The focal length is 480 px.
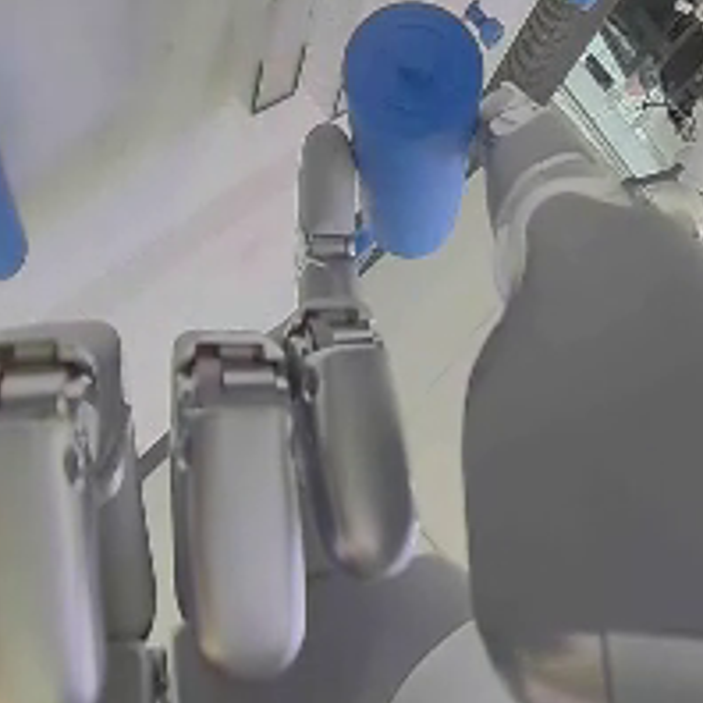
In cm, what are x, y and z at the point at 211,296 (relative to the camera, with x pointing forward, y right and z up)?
(25.3, -7.6, 2.3)

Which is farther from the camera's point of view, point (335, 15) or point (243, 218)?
point (243, 218)

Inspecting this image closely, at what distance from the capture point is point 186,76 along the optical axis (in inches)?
5.00

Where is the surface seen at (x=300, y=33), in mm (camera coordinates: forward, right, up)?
(133, -18, 77)

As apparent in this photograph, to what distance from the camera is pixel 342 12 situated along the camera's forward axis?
5.35 inches

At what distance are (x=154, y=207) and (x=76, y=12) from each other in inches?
3.06

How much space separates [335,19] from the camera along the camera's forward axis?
0.138m

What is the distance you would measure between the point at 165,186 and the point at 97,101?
0.159 feet

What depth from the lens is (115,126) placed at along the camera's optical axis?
0.120 metres

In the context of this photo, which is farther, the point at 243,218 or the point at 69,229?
the point at 243,218

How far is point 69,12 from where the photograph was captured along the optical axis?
3.34 inches

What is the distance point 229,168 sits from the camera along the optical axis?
180 millimetres

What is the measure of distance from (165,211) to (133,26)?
7.2cm

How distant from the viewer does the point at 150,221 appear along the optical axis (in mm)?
166

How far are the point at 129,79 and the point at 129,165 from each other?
1.09 inches

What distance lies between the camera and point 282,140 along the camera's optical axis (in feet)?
0.636

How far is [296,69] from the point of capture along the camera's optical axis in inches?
5.76

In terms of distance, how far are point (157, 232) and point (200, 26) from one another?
74 millimetres

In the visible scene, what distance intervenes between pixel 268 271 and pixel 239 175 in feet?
0.341

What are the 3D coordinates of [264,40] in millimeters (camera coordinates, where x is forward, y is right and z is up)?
(125, -27, 71)
